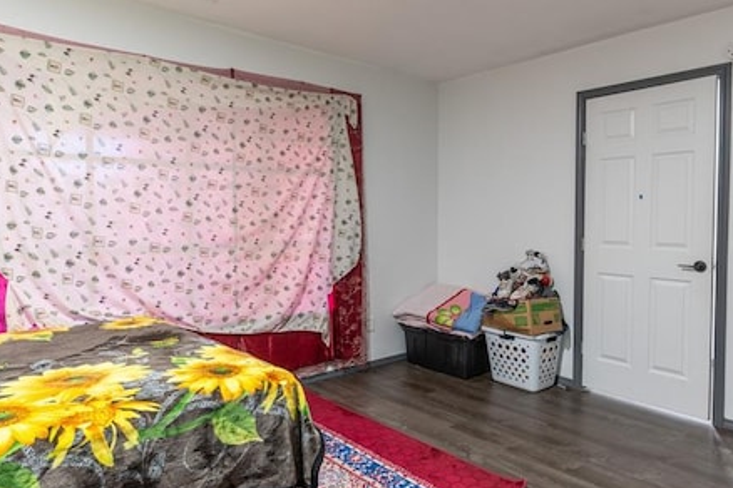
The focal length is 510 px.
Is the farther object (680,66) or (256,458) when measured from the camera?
(680,66)

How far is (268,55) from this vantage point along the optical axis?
3436 mm

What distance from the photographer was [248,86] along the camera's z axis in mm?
3323

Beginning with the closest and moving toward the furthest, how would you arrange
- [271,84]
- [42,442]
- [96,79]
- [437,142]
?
[42,442]
[96,79]
[271,84]
[437,142]

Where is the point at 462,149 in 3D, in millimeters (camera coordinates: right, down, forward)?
(835, -812, 4296)

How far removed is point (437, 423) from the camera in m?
3.00

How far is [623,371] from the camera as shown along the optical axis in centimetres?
330

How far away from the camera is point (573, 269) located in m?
3.56

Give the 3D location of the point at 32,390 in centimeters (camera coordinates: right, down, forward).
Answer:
(-106, 47, 169)

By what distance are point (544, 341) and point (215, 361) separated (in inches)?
93.0

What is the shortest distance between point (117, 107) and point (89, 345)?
1353 mm

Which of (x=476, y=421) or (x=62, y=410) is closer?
(x=62, y=410)

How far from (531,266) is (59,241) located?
9.89ft

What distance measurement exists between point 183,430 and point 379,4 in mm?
2347

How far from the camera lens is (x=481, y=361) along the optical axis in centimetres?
389

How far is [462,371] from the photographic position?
3810 mm

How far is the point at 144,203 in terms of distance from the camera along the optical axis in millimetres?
2953

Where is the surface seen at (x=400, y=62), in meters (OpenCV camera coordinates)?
(0.28, -1.41, 3.91)

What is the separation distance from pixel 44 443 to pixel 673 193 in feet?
10.8

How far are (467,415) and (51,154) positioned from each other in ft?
8.98

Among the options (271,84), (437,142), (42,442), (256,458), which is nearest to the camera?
(42,442)

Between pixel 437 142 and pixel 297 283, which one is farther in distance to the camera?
pixel 437 142

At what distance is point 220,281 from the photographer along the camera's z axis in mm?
3245
